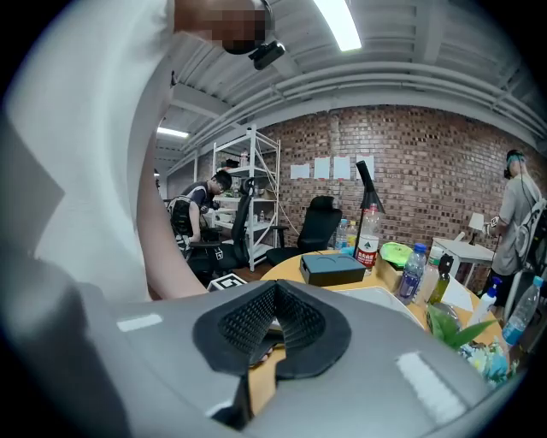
### Need the farther of pixel <237, 313> and pixel <272, 318> from the camera. Tell me briefly.
pixel <272, 318>

### How far off is pixel <232, 301> from whoever took this picture? Tell me briefly.
Approximately 6.8cm.

### What's the depth of pixel <263, 316> in this frame? Answer in a sentence.
The camera is 8.6cm from pixel <263, 316>.

